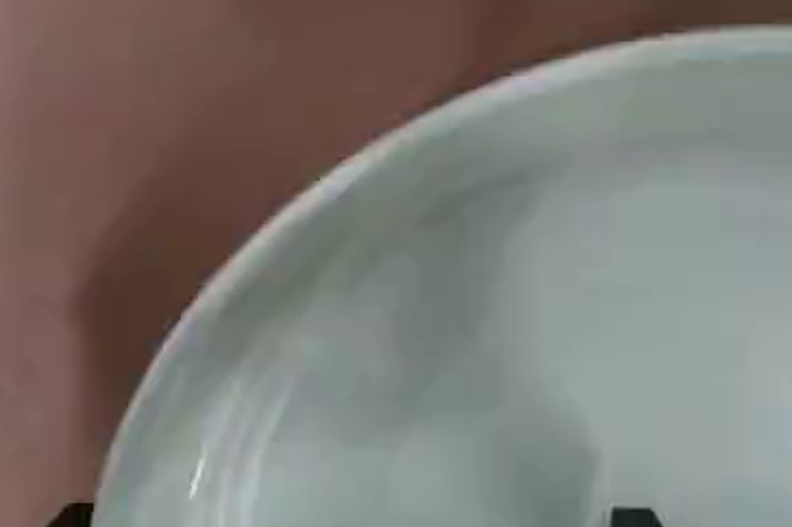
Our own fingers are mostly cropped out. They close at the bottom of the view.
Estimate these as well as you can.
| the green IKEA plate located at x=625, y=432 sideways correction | right by 4.6 centimeters |
